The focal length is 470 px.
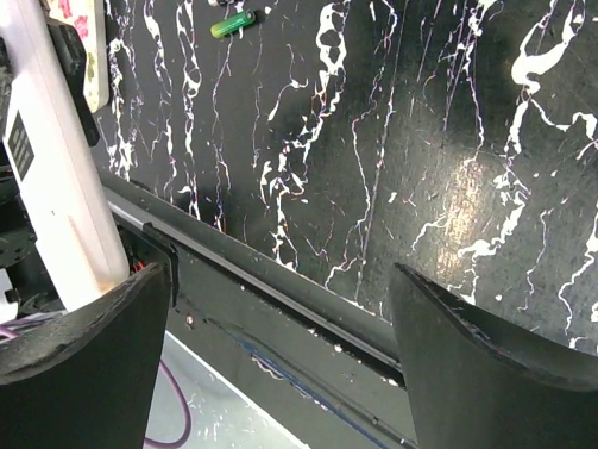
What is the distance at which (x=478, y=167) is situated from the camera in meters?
0.26

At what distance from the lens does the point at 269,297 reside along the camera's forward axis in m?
0.42

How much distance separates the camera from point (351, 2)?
0.29 meters

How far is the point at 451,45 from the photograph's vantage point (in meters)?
0.25

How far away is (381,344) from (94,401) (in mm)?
282

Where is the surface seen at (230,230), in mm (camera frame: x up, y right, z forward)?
(-5, -64, 432)

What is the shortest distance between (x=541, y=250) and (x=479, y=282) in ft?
0.14

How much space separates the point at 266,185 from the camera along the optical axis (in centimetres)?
38.2

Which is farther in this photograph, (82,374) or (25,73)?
(25,73)

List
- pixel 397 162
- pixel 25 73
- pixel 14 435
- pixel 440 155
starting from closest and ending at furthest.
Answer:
1. pixel 14 435
2. pixel 25 73
3. pixel 440 155
4. pixel 397 162

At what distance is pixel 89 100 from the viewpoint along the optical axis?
0.55m

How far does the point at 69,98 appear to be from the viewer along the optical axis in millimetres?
154

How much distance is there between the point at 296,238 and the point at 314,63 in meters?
0.13

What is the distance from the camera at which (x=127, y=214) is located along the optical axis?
1.838ft

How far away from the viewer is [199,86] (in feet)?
1.34

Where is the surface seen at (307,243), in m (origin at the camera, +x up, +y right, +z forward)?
(-0.015, 0.006, 0.367)

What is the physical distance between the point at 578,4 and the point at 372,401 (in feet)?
0.94

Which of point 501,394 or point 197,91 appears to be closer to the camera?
point 501,394

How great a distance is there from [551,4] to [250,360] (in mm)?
373

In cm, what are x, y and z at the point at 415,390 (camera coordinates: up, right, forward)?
(-4.2, 3.0, 12.1)

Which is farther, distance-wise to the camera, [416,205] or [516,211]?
[416,205]

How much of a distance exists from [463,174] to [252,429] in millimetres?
352

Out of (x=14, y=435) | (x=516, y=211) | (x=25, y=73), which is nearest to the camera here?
(x=14, y=435)
